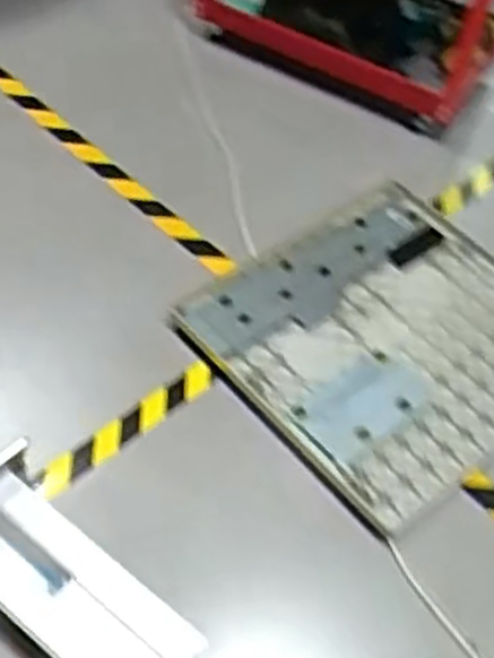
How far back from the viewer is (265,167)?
2125 mm

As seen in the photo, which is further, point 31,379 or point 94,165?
point 94,165

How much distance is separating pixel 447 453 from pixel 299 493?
0.259m

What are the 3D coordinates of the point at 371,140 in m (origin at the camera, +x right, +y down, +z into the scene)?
(0.280, -0.427, 2.071)

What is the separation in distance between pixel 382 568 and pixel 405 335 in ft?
1.472

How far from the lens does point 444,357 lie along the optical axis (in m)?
1.580

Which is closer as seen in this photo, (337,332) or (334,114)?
(337,332)

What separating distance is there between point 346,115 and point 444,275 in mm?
544

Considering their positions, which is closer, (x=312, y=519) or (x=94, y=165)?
(x=312, y=519)

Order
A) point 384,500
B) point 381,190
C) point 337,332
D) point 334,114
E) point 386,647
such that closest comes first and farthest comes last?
point 386,647 < point 384,500 < point 337,332 < point 381,190 < point 334,114

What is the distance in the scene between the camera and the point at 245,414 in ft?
4.746

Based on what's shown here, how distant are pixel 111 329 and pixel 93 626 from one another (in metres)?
0.589

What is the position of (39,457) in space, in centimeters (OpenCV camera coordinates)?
(-35.6, 22.0, 149.9)

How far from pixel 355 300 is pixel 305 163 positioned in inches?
23.78

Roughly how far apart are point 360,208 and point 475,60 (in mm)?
425

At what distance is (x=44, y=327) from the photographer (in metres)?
1.728

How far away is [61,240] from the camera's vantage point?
179.8 cm

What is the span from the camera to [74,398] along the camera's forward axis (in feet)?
5.052

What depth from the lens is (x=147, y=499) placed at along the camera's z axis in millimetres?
1384

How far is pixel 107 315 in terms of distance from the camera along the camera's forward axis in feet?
5.438

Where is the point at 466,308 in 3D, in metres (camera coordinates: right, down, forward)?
(0.392, -0.036, 1.639)

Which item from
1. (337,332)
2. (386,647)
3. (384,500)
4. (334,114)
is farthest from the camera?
(334,114)

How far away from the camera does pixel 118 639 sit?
3.956 ft
